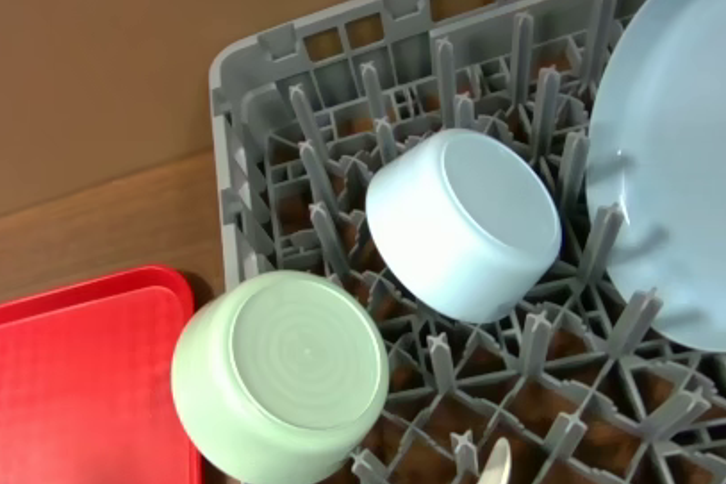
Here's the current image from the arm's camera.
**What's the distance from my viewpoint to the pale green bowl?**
11.1 in

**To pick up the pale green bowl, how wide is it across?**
4.4 in

